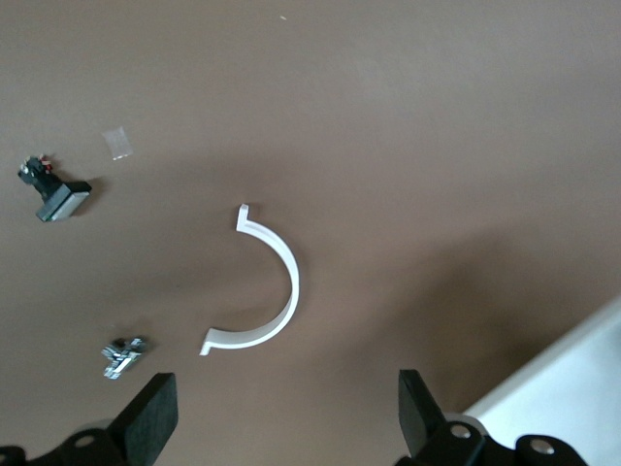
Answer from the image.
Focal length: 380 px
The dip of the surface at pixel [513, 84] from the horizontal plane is 0 deg.
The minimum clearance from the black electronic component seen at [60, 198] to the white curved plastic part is 158 millimeters.
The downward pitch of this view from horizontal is 73 deg.
